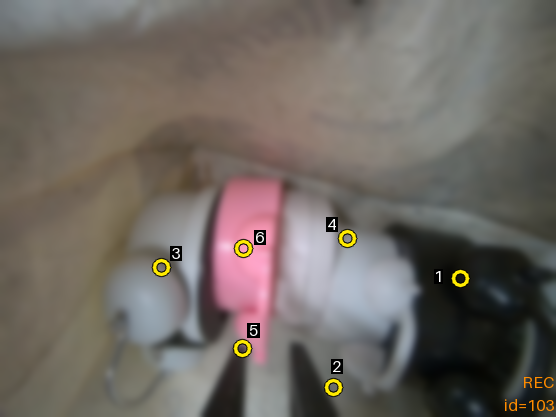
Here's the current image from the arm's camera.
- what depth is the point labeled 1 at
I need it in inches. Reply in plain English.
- The point labeled 1 sits about 4.8 inches away.
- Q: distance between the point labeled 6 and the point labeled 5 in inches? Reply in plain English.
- About 2.0 inches.
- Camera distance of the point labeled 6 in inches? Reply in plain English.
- 5.1 inches or so.
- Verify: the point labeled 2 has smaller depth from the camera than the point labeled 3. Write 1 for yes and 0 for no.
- 0
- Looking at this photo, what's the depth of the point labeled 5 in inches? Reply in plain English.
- Around 3.5 inches.
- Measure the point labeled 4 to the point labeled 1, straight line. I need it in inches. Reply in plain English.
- Looks like 2.4 inches.
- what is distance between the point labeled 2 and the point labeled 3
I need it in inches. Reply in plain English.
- About 6.8 inches.
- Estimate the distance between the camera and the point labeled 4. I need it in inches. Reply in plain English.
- It's about 6.3 inches away.
